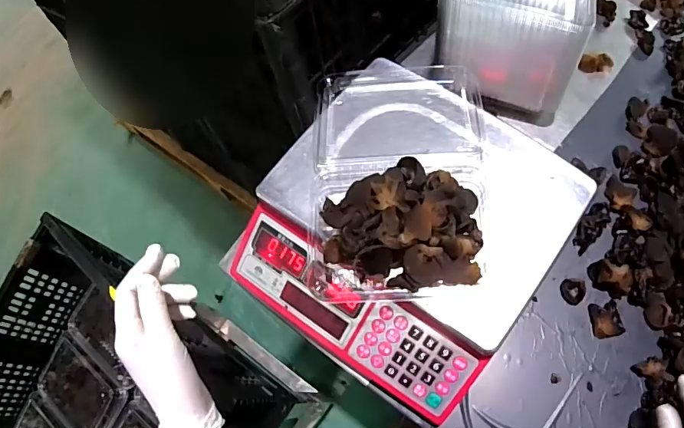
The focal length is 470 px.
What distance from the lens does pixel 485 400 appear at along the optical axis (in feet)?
1.564

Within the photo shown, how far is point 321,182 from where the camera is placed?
18.73 inches

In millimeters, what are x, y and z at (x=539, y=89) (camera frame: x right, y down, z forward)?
(244, -170, 553)

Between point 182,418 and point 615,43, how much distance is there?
79.3 centimetres

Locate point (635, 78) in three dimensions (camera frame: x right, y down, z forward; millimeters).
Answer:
(441, -238, 613)

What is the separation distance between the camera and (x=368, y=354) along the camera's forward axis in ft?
1.544

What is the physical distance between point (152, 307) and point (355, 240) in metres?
0.182

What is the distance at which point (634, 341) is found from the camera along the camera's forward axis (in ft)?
1.539

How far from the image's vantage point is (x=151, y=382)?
1.012 ft

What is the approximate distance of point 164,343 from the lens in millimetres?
308

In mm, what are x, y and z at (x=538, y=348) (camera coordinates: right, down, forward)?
(223, 148, 485)

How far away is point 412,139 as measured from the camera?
1.600 feet

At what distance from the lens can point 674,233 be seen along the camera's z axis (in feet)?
1.586

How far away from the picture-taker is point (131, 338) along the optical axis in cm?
31.4
